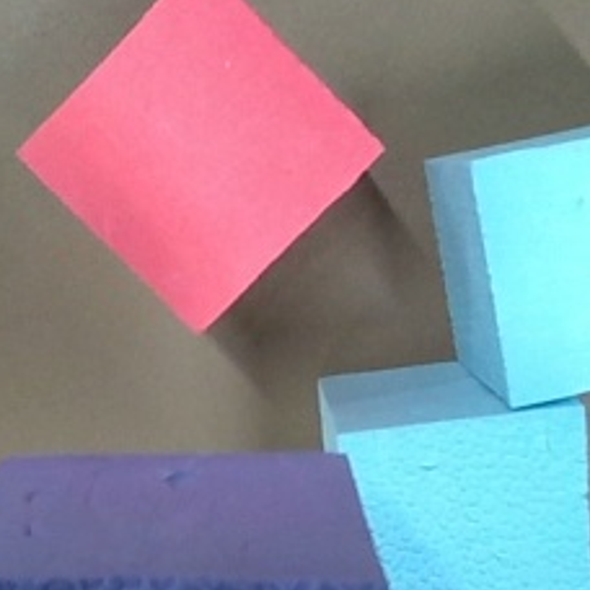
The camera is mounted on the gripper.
Which way should the wrist camera pan, right or left, to bring the pink block near (203, 146) to the middle of the image?
[A] right
[B] left
-> B
To get the pink block near (203, 146) centred in the shot as soon as possible, should the camera turn left or right?
[A] left
[B] right
-> A
